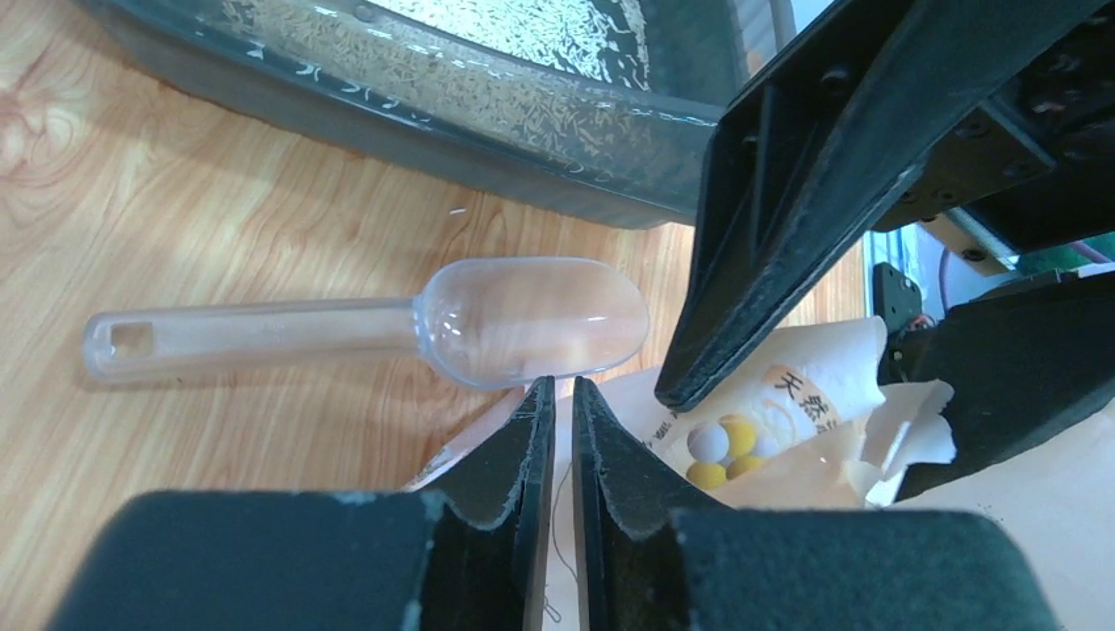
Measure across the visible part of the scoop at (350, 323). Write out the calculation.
Real span ≈ 23.2 cm
Opposite edges: (88, 323), (647, 323)
Span in pixels = 647 − 88 = 559 px
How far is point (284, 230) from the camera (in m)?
0.252
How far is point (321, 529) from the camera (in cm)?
3.2
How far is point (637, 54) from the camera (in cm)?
42.1
